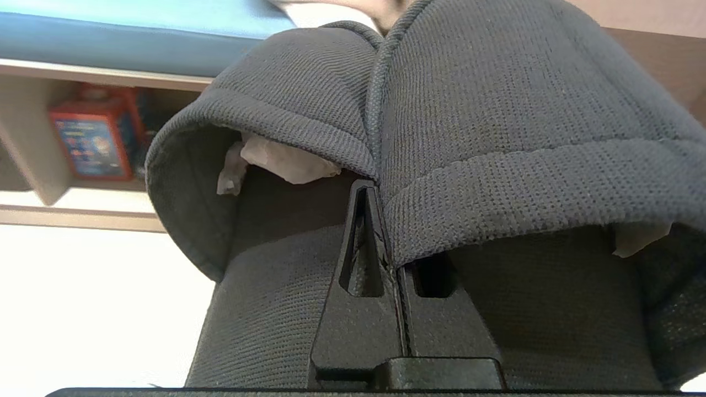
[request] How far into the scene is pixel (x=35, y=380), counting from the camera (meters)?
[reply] 0.647 meters.
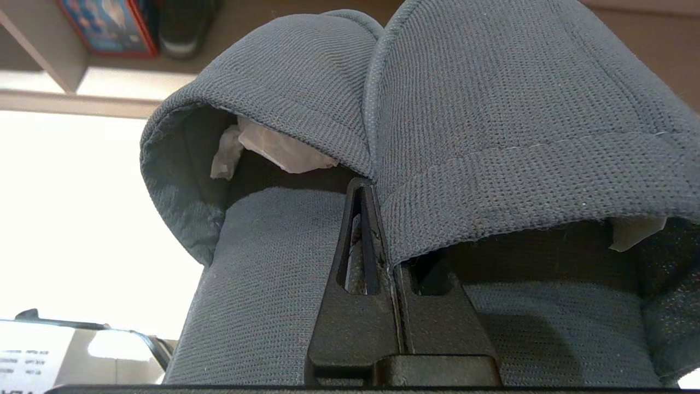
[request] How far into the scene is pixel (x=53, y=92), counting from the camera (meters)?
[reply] 0.698 meters.
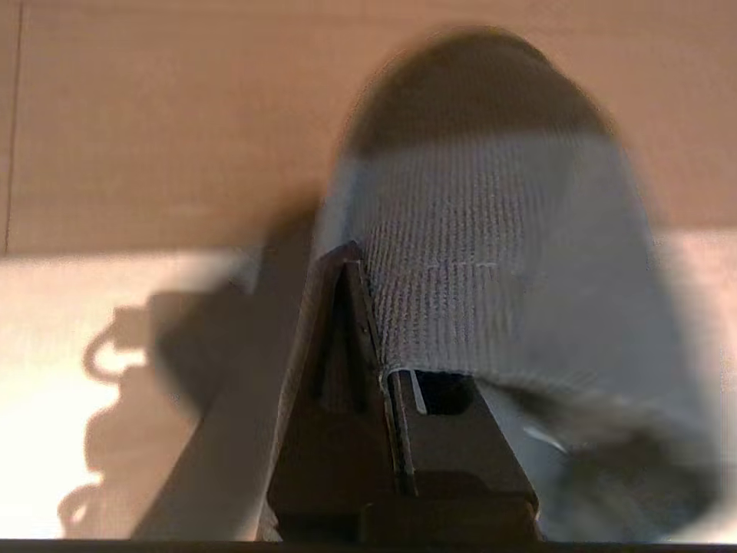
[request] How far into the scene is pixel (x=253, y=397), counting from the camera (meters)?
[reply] 0.308 meters.
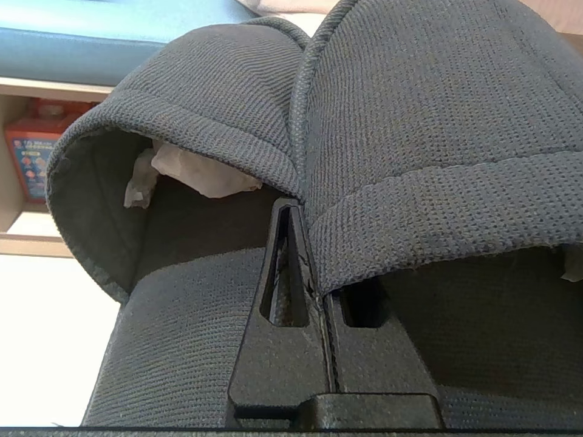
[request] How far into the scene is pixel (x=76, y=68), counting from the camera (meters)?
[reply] 0.633 meters.
